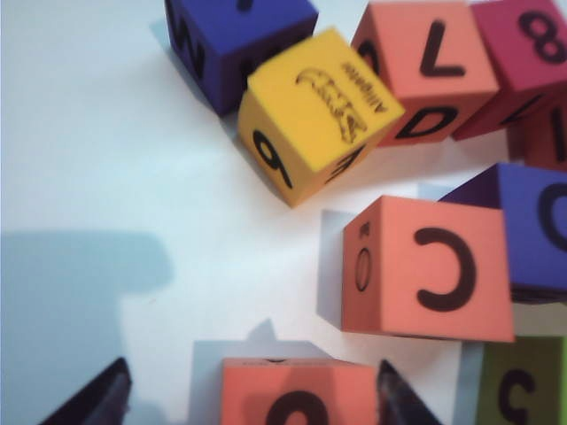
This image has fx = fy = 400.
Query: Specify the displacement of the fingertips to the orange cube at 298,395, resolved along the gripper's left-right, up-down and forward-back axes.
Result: Right 11mm, then down 32mm, then forward 18mm
